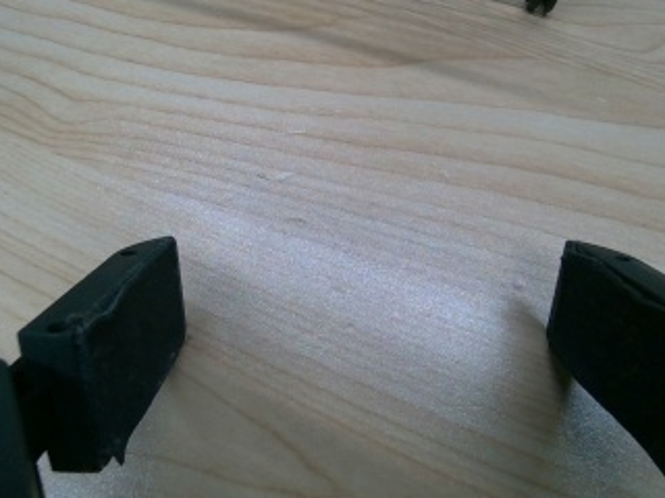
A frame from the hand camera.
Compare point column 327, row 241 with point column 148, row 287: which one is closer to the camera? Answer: point column 148, row 287
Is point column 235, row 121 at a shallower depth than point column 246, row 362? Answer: no
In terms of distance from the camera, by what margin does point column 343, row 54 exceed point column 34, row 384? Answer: 7.9 cm
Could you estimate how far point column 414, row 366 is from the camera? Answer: 9.9 cm
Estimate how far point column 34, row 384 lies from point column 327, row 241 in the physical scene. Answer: 6.8 cm
